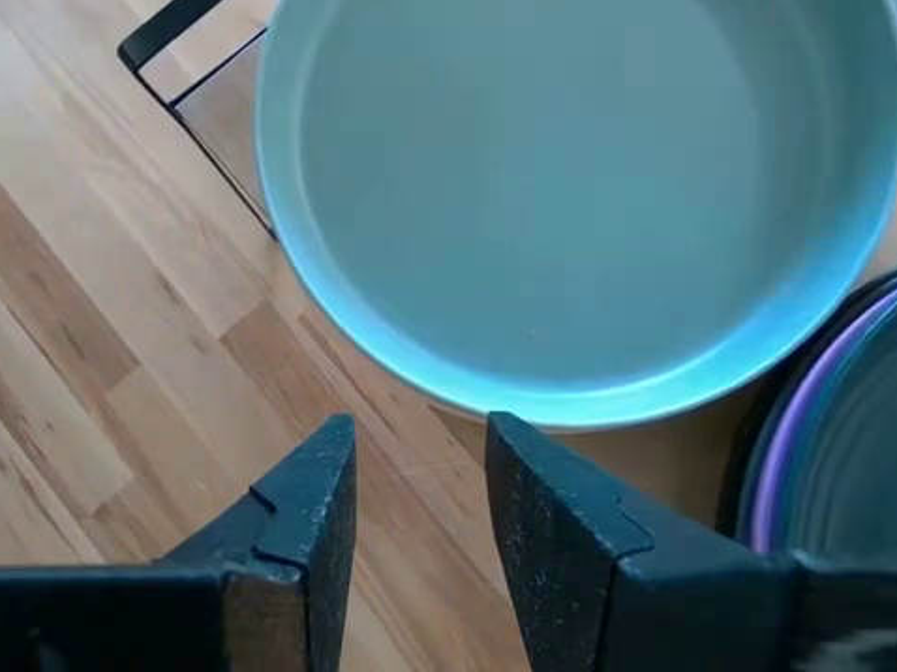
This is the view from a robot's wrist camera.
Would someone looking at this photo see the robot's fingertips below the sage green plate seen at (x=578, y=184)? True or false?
True

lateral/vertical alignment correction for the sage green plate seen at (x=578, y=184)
56 mm right, 33 mm up

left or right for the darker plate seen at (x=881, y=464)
Right

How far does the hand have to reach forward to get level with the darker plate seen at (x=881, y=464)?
46 mm

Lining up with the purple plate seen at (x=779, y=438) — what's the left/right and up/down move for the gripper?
101 mm right, 27 mm down

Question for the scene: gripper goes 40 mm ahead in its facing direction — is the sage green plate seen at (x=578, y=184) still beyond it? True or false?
True

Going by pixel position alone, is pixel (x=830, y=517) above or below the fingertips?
Below

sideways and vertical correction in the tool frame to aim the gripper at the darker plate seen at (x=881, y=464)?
130 mm right, 35 mm down

